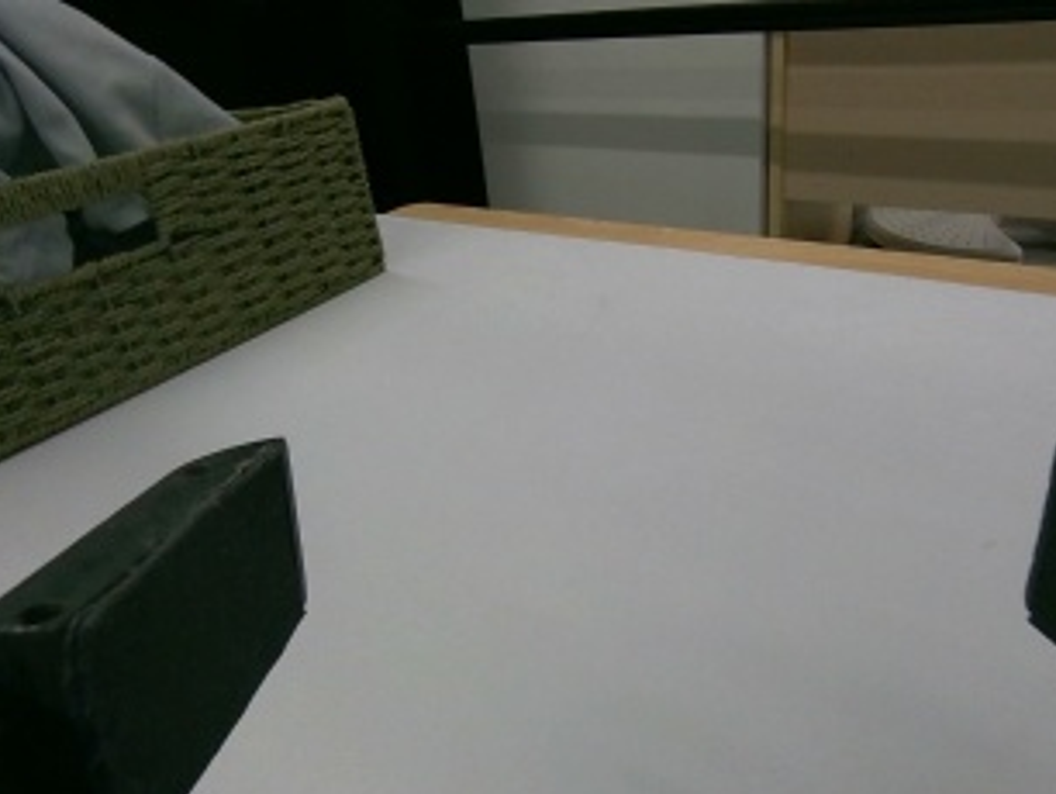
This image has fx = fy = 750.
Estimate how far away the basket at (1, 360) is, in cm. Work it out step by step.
Real span ≈ 11.7 cm
Edges: (69, 171), (130, 394)
Span in pixels = √((130 - 69)² + (394 - 171)²) = 231 px
Distance from the camera = focal length · real span / span in pixels = 750 · 11.7 / 231 = 38.0 cm
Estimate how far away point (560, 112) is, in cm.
173.4
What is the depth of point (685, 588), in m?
0.25
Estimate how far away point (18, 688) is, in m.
0.06
